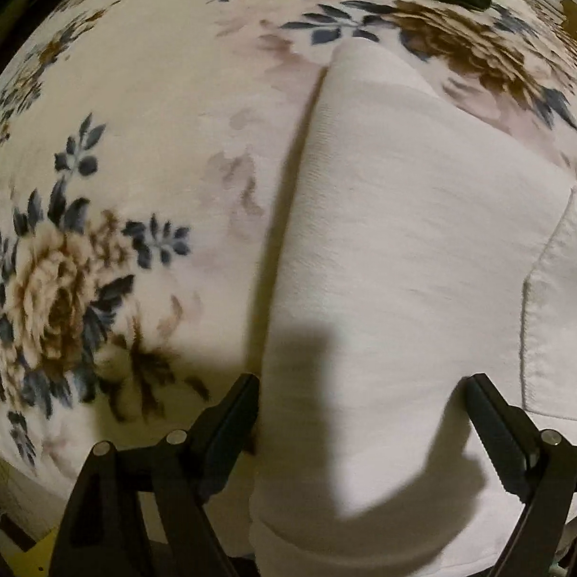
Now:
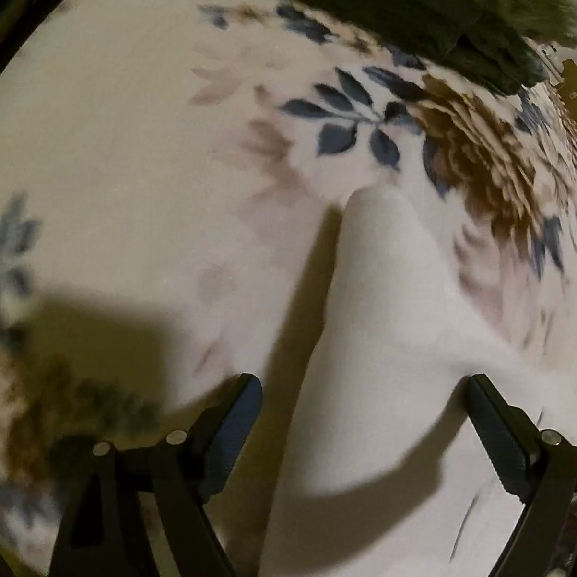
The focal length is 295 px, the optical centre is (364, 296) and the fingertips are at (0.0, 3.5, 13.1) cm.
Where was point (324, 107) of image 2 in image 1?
[312, 23]
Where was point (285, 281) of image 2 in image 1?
[295, 110]
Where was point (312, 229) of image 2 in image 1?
[312, 80]
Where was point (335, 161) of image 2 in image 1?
[325, 46]
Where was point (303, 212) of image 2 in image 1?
[305, 73]
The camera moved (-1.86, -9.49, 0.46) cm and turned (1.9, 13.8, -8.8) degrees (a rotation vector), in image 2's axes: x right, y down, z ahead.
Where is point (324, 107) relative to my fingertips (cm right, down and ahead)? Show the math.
Same point in image 1: (312, 23)
Lens distortion: too large to triangulate
Depth ≈ 13.0 cm
Right of the camera ≈ -2.1 cm
Down from the camera ≈ -9.8 cm
Offset = (right, down, depth) - fingertips = (-2.1, -9.8, 13.0) - (0.0, 3.5, 13.1) = (-2.1, -13.3, -0.1) cm
Between the fingers? no
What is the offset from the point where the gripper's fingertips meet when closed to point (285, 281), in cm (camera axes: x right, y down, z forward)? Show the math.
Same point in image 1: (295, 110)
Lens distortion: too large to triangulate
Depth ≈ 11.6 cm
Right of the camera = (x - centre x) × depth / focal length = (285 - 364) × 11.6 / 295 = -3.1 cm
Down from the camera = (y - centre y) × depth / focal length = (281 - 296) × 11.6 / 295 = -0.6 cm
Offset = (right, down, depth) - fingertips = (-3.1, -0.6, 11.6) - (0.0, 3.5, 13.1) = (-3.1, -4.1, -1.5) cm
Between the fingers? no
